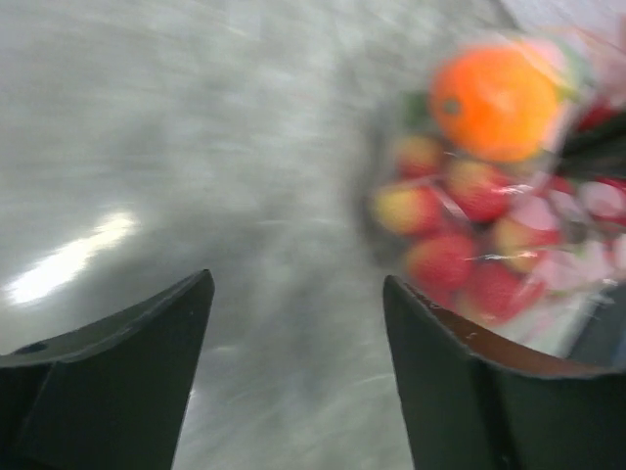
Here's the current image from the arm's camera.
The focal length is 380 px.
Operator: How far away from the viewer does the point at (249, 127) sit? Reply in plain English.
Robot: 231 millimetres, roughly.
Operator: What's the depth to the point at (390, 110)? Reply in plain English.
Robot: The point at (390, 110) sits about 280 millimetres away.
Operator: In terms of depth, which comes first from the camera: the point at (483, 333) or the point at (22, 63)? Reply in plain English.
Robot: The point at (483, 333), it seems.
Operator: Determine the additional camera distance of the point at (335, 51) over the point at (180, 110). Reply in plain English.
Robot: Close to 48 millimetres.
